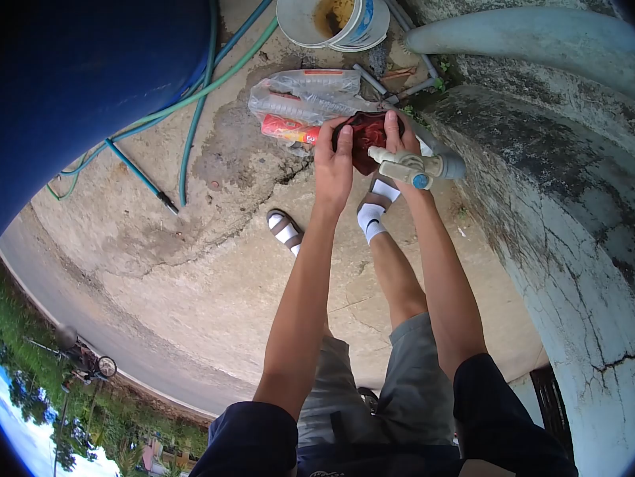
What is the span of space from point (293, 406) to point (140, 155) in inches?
42.42

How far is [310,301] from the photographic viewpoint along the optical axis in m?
0.302

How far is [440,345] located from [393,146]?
0.295m

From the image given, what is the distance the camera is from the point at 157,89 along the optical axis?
0.441 m

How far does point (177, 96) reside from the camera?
632 mm

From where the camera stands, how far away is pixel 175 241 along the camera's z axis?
112.2cm

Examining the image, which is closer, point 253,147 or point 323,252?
point 323,252

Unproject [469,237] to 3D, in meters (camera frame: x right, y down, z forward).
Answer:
(0.633, -0.009, 0.873)

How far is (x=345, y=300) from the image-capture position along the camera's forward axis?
1251 mm

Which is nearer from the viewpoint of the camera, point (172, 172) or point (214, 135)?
point (214, 135)

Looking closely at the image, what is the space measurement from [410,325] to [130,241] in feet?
4.944

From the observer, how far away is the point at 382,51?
1.832ft

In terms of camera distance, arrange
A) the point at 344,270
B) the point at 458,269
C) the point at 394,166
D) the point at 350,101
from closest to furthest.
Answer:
the point at 394,166 → the point at 458,269 → the point at 350,101 → the point at 344,270

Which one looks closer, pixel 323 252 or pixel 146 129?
pixel 323 252

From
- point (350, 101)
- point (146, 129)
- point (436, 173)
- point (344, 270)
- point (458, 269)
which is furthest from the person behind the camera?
point (344, 270)

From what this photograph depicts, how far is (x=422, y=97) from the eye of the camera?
0.645m

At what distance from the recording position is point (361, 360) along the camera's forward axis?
5.649 feet

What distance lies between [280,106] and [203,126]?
31.8 cm

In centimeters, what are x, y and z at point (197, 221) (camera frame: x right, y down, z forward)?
(-55.8, -8.0, 103.2)

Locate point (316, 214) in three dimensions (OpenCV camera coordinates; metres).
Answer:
(-0.002, -0.032, 0.329)

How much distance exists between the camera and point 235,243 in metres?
1.064

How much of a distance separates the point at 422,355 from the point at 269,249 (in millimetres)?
807

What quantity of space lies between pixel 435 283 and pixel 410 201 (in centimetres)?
12.6
